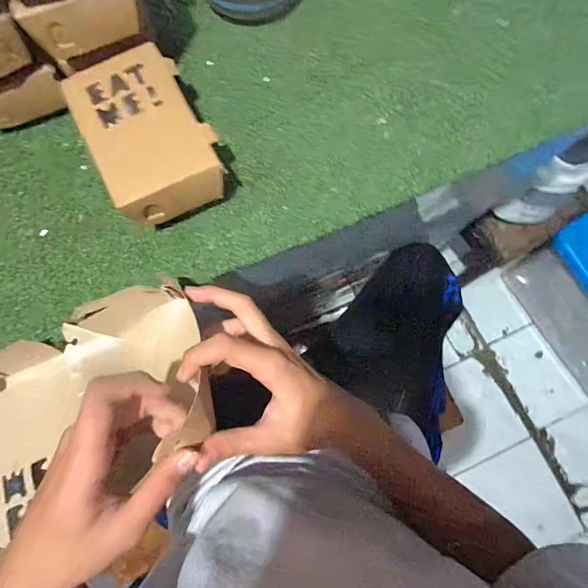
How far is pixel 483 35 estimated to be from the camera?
400mm

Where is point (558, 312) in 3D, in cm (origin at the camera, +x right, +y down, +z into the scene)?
(88.7, 5.9, 131.2)

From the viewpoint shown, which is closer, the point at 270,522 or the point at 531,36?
the point at 270,522

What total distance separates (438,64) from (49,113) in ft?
1.319

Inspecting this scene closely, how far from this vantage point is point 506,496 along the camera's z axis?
1284 mm

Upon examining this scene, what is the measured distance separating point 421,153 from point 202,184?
0.704 feet

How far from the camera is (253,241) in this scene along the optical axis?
0.358m

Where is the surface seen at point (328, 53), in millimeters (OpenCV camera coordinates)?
(35, -251, 394)

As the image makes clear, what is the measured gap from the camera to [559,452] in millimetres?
1327

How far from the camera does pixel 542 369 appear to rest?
4.491 ft

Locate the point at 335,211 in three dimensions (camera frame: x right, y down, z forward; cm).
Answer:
(3.9, -7.9, 36.5)

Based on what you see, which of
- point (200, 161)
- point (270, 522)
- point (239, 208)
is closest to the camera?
point (270, 522)

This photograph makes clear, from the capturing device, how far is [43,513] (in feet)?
0.725

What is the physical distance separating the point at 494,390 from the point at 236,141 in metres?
1.297

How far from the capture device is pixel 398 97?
0.387 metres

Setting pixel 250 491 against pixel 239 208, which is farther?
pixel 239 208

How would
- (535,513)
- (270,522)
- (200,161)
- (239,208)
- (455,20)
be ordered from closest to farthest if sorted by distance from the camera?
1. (270,522)
2. (200,161)
3. (239,208)
4. (455,20)
5. (535,513)

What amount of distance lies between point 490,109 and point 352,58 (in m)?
0.149

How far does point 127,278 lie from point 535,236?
101.3 centimetres

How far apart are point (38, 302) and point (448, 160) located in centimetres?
41.3

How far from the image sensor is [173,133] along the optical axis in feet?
1.041

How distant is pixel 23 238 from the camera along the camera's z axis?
35.8 centimetres

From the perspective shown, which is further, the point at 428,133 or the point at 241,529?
the point at 428,133
